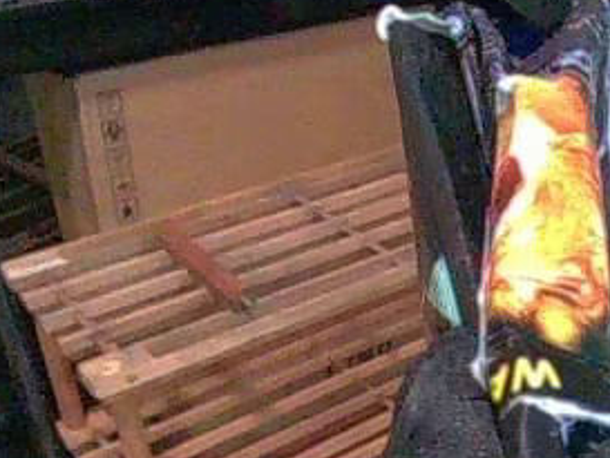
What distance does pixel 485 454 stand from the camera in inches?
2.68

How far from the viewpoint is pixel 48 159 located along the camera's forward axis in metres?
0.936

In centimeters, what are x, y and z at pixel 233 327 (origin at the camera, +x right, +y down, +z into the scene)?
(-5.7, 8.2, 75.9)

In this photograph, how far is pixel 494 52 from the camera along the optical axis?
0.119 meters

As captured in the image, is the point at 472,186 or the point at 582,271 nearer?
the point at 582,271

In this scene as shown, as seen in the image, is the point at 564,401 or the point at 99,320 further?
the point at 99,320

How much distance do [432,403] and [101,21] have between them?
0.857m

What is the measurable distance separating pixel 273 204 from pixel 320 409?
0.225 meters

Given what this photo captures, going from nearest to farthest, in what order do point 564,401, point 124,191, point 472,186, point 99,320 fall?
point 564,401
point 472,186
point 99,320
point 124,191

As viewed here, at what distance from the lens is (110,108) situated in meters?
0.921

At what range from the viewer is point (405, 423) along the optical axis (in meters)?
0.076

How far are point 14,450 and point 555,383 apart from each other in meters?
1.042

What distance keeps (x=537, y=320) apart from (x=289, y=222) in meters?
0.855

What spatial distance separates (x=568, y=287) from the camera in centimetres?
7.3

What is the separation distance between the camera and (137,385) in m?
0.705

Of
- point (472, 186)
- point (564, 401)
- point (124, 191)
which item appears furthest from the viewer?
point (124, 191)

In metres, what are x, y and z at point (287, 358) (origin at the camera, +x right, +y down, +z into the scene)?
(-0.019, 0.146, 1.024)

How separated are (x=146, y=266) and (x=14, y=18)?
0.784 feet

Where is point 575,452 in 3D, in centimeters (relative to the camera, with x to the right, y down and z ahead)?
(2.1, 1.7, 6.6)

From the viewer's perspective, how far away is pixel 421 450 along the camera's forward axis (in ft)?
0.233

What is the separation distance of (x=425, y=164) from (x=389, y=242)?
772mm

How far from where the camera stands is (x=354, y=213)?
36.89 inches

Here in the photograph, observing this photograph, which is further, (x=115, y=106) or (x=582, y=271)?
(x=115, y=106)
